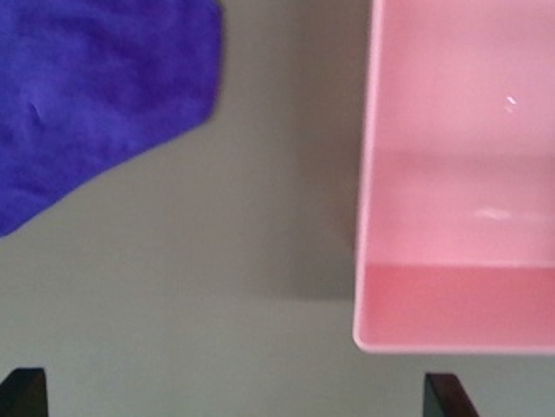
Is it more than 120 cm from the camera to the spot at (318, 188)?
No
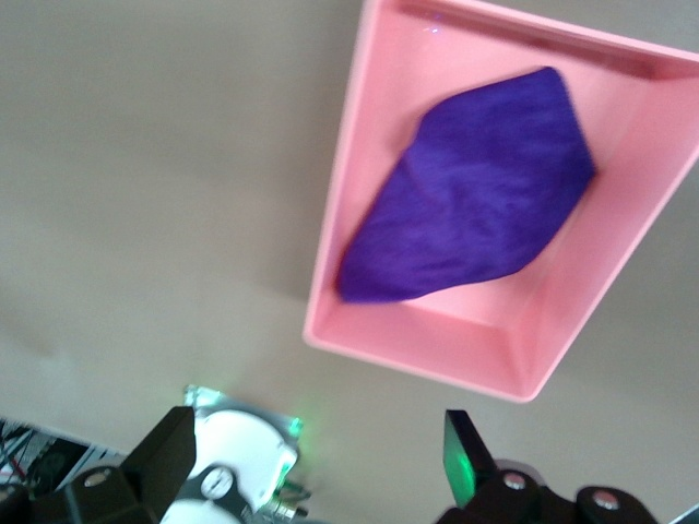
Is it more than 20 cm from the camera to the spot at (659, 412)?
Yes
